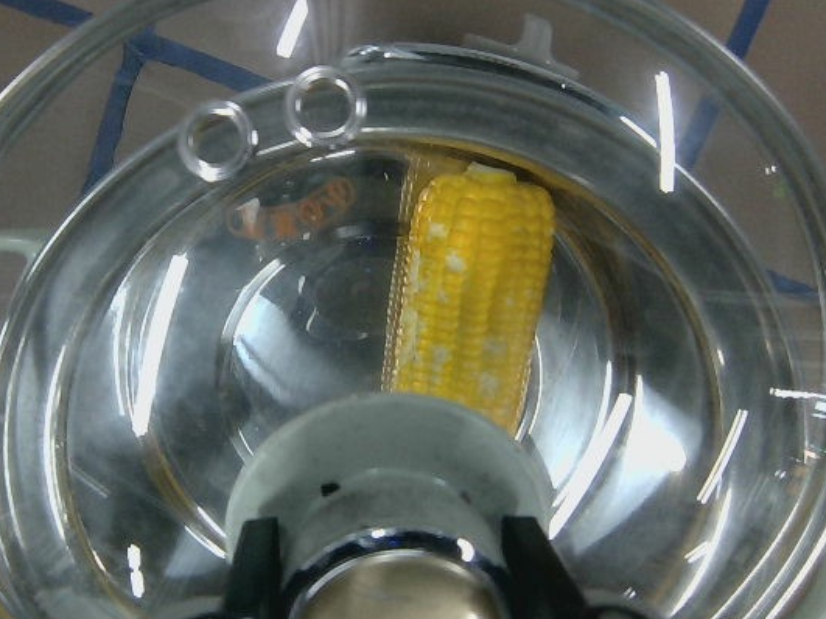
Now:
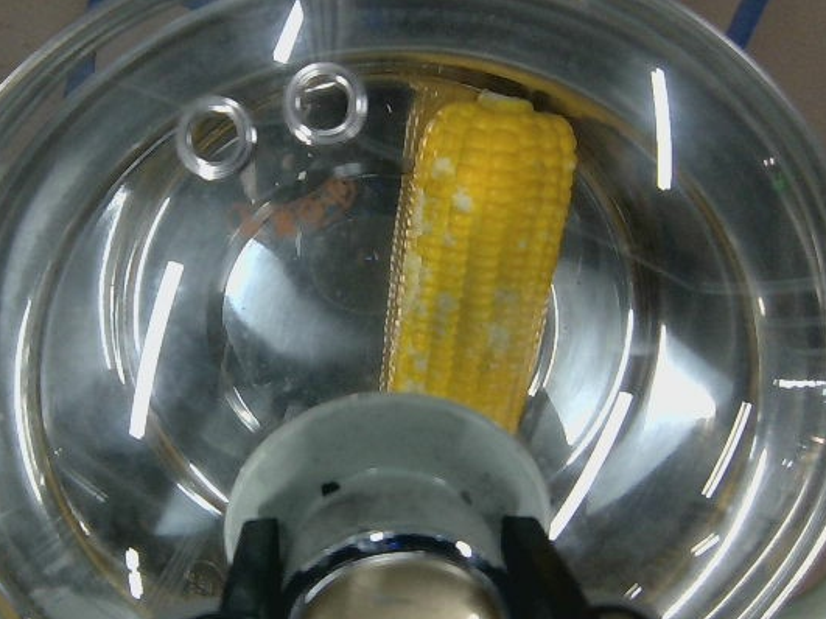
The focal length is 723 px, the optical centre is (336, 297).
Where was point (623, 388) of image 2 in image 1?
[602, 434]
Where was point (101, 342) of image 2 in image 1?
[120, 388]
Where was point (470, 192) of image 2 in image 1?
[461, 254]
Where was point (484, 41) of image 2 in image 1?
[473, 127]
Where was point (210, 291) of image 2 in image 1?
[220, 339]
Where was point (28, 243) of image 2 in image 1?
[66, 297]
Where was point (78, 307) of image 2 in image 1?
[102, 354]
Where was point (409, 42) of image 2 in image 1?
[408, 127]
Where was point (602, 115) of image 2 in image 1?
[577, 190]
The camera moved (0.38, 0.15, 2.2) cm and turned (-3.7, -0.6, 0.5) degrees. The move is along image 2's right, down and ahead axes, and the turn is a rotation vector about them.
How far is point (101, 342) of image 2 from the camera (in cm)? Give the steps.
In image 1: (120, 388)
Lens distortion: small
Without the rotation = (120, 388) rotated by (3.7, 0.6, -0.5) degrees = (130, 343)
Parallax in x = 130 − 101 = 29 px
Pixels from centre = 130 − 336 = -206 px
Depth = (focal length × move right − pixels from centre × move ahead) / parallax = (723 × 0.38 − (-206) × 2.2) / 29 = (274.74 − (-453.2)) / 29 = 727.94 / 29 = 25.1 cm
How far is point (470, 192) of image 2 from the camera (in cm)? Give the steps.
In image 1: (461, 254)
Lens distortion: small
Without the rotation = (461, 254) rotated by (3.7, 0.6, -0.5) degrees = (469, 206)
Parallax in y = 206 − 192 = 14 px
Pixels from centre = 206 − 297 = -91 px
Depth = (focal length × move down − pixels from centre × move ahead) / parallax = (723 × 0.15 − (-91) × 2.2) / 14 = (108.45 − (-200.2)) / 14 = 308.65 / 14 = 22.0 cm
